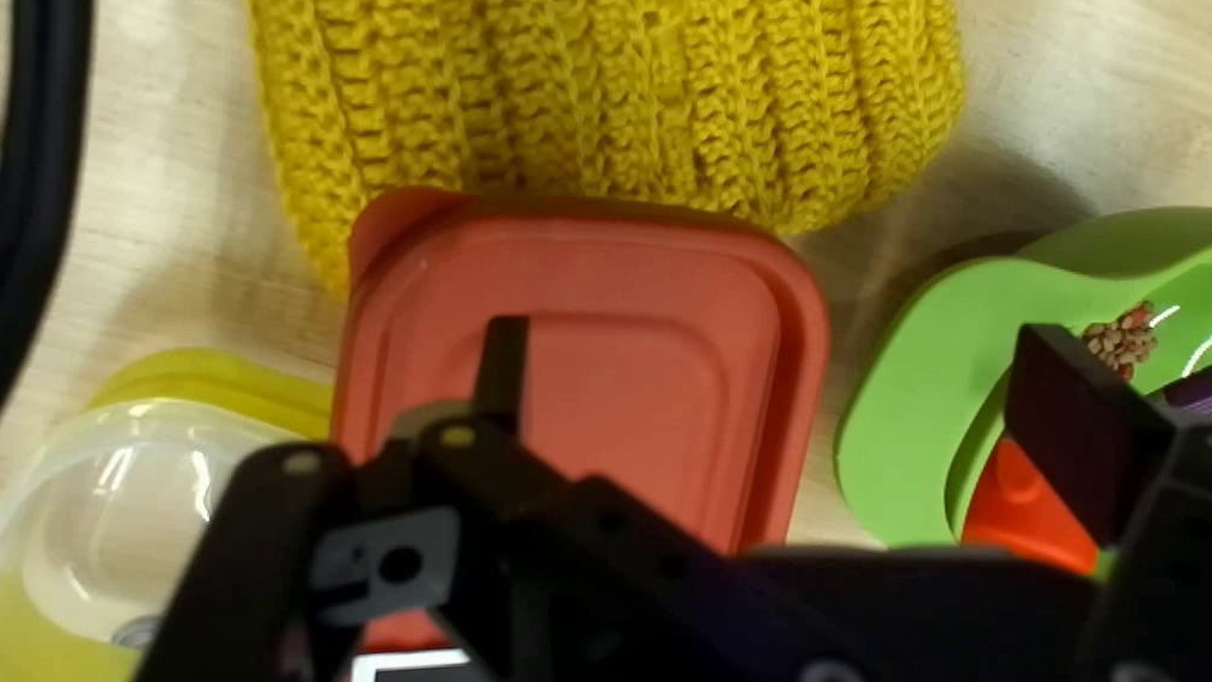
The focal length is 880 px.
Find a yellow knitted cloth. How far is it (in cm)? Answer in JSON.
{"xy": [603, 22], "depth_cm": 22.6}
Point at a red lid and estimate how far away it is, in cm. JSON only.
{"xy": [640, 381], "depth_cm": 21.4}
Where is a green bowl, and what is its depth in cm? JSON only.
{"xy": [907, 430], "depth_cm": 25.7}
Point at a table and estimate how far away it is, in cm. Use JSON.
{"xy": [1106, 48], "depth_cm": 31.1}
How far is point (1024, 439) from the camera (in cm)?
15.6
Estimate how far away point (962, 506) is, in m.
0.267
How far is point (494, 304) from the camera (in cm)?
19.2
